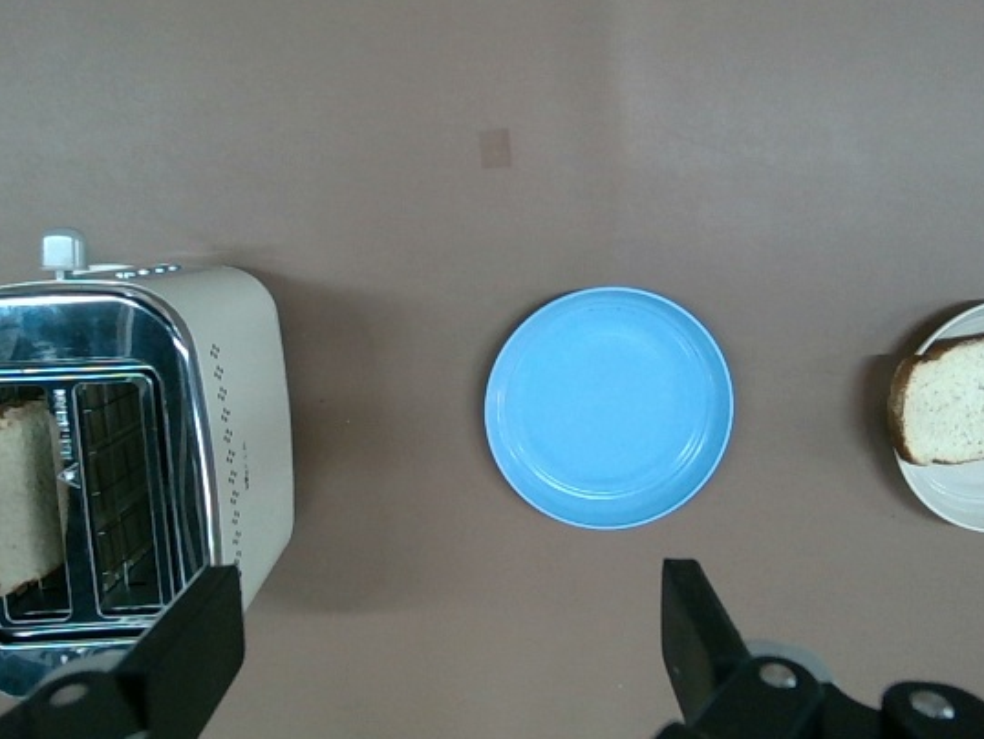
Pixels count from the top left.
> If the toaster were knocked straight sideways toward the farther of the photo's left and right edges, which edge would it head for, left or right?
Right
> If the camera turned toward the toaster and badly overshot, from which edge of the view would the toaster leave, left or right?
Right
